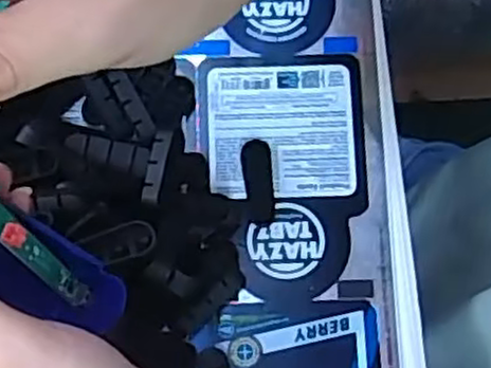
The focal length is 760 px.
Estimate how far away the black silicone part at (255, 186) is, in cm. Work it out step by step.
Edges: (255, 139), (260, 223)
Physical span ≈ 4.7 cm
Span in the image = √((260 − 255)² + (223 − 139)²) = 84 px
Distance from the camera = focal length × physical span ÷ span in the image = 760 × 4.7 ÷ 84 = 42.5 cm
